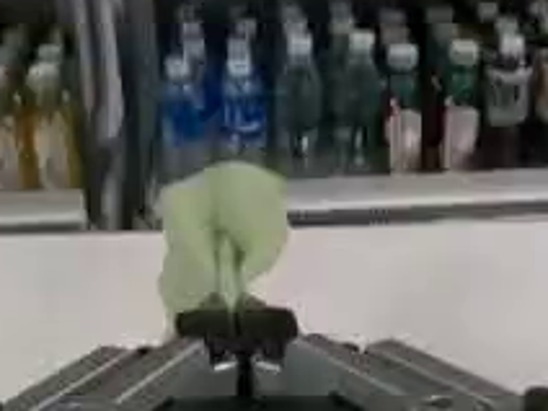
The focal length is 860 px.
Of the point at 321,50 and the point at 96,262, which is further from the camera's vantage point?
the point at 321,50

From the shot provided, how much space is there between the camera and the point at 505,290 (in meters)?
0.38

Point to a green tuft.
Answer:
[228,233]

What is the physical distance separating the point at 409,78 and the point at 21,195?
0.55 m

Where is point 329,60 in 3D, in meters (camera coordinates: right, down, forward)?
(0.072, -0.194, 1.143)

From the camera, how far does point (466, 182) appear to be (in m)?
1.16

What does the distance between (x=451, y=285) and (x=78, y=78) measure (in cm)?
74.8

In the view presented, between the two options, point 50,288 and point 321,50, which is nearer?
point 50,288

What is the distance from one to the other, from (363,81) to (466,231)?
0.73m

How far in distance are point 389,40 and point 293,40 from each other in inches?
5.17

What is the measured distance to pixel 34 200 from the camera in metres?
1.15

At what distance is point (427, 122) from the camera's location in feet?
3.89

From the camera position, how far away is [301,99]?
1.14 m

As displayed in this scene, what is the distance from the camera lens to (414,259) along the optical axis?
399 mm

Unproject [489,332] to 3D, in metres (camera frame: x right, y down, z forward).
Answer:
(0.086, 0.050, 0.357)

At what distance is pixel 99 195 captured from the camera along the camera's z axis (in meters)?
1.11

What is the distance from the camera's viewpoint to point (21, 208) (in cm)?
113.7
